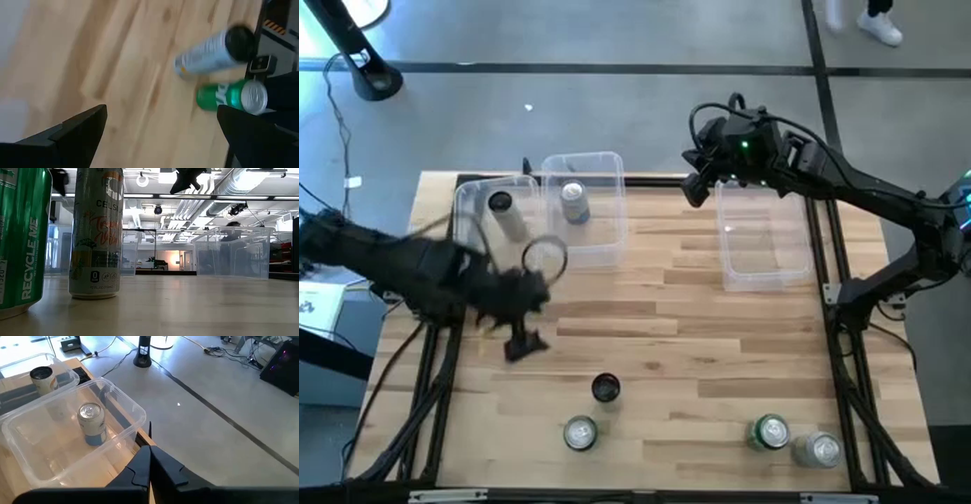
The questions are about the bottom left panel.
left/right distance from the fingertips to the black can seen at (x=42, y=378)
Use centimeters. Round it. 25 left
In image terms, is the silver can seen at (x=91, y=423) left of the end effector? Yes
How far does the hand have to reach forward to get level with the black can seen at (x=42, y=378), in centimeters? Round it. 34
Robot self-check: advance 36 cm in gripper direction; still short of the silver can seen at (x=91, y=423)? No
